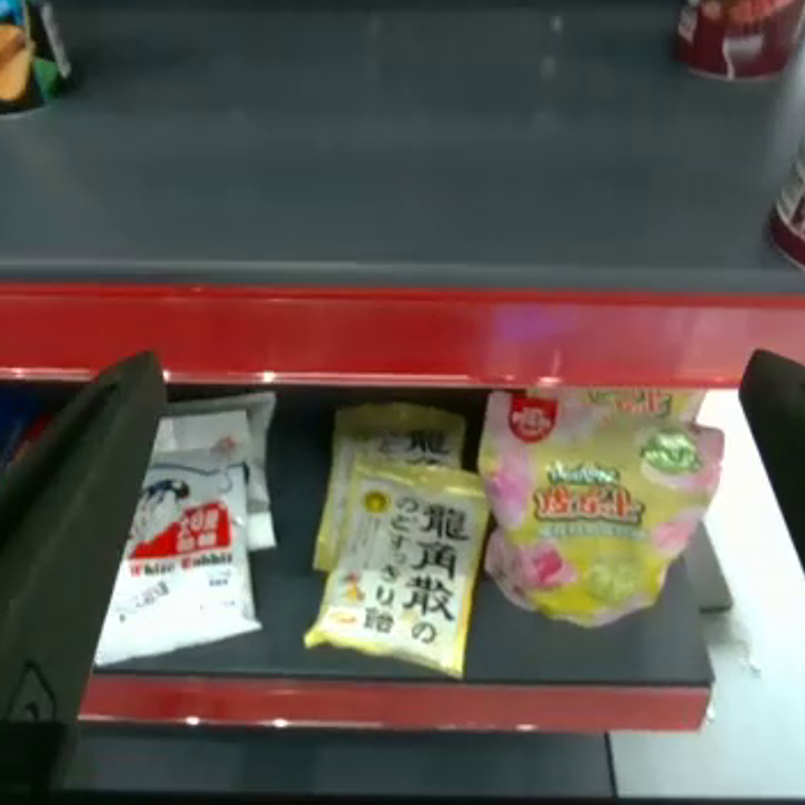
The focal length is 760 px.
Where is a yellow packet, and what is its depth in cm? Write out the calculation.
Location: (401, 583)
Endpoints: (384, 654), (423, 464)
Size in pixels = √((423 − 384)² + (654 − 464)²) = 194 px
Real size ≈ 17.8 cm
Depth = focal length × real size ÷ size in pixels = 760 × 17.8 ÷ 194 = 69.7 cm
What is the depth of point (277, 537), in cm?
69.5
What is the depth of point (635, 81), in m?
0.418
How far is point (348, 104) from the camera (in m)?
0.407
